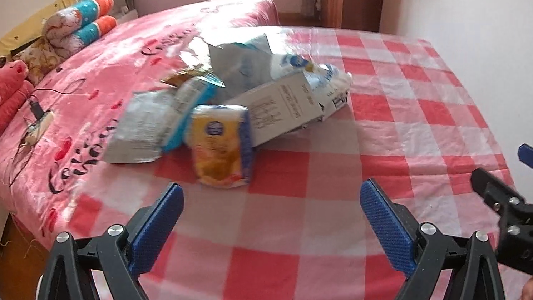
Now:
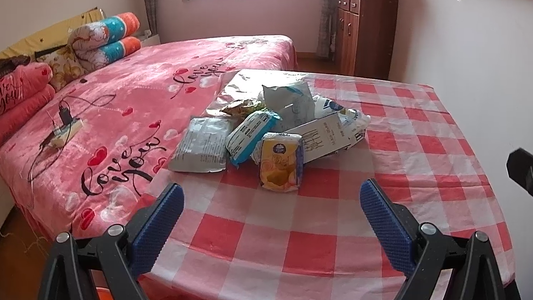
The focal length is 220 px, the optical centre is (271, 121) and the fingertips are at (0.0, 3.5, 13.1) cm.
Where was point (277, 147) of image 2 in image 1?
[212, 127]
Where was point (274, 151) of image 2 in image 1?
[208, 133]
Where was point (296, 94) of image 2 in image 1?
[248, 50]
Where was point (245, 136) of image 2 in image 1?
[175, 113]
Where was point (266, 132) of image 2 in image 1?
[198, 106]
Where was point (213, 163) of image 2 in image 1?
[145, 151]
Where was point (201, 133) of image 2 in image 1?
[137, 113]
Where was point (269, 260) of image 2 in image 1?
[207, 286]
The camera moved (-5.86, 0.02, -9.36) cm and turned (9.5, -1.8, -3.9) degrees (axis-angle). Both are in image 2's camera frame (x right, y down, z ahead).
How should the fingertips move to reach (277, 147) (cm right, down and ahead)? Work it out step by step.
In image 1: (212, 127)
Lens distortion: small
With the camera's turn undone = (212, 127) rotated by (-9.5, 1.8, 3.9) degrees = (217, 160)
Disparity in x = 217 - 277 = -60 px
Pixels from centre = 217 - 271 = -54 px
Depth = (focal length * move right - pixels from centre * move ahead) / disparity = (220 * (-5.86) - (-54) * (-9.36)) / (-60) = (-1289.2 - 505.44) / (-60) = -1794.64 / (-60) = 29.9 cm
Right of the camera = (x - centre x) * depth / focal length = (277 - 271) * 29.9 / 220 = 0.8 cm
Down from the camera = (y - centre y) * depth / focal length = (147 - 121) * 29.9 / 220 = 3.5 cm
Offset = (right, down, depth) - fingertips = (0.8, 3.5, 29.9) - (0.0, 3.5, 13.1) = (0.8, 0.0, 16.8) cm
Would the fingertips close on that exact spot? no
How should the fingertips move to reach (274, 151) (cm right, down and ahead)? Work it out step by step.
In image 1: (208, 133)
Lens distortion: small
With the camera's turn undone = (208, 133) rotated by (-9.5, 1.8, 3.9) degrees = (212, 166)
Disparity in x = 212 - 274 = -62 px
Pixels from centre = 212 - 271 = -59 px
Depth = (focal length * move right - pixels from centre * move ahead) / disparity = (220 * (-5.86) - (-59) * (-9.36)) / (-62) = (-1289.2 - 552.24) / (-62) = -1841.44 / (-62) = 29.7 cm
Right of the camera = (x - centre x) * depth / focal length = (274 - 271) * 29.7 / 220 = 0.4 cm
Down from the camera = (y - centre y) * depth / focal length = (151 - 121) * 29.7 / 220 = 4.0 cm
Offset = (right, down, depth) - fingertips = (0.4, 4.0, 29.7) - (0.0, 3.5, 13.1) = (0.4, 0.5, 16.6) cm
Would the fingertips close on that exact spot? no
